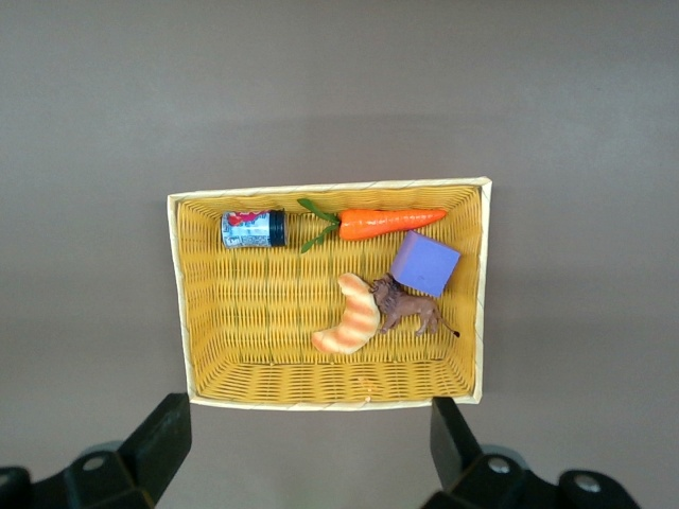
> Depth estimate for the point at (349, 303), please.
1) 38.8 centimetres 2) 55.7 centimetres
2
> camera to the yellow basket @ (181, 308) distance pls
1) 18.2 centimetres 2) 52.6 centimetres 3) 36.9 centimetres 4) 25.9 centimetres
2
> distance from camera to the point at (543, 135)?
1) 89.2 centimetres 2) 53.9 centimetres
2
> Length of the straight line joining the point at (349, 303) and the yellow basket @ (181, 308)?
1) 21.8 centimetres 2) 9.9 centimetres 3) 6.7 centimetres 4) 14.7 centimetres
1
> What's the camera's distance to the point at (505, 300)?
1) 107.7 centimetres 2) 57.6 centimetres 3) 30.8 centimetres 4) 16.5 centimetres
2
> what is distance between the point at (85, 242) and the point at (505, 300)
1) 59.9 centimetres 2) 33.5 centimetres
1
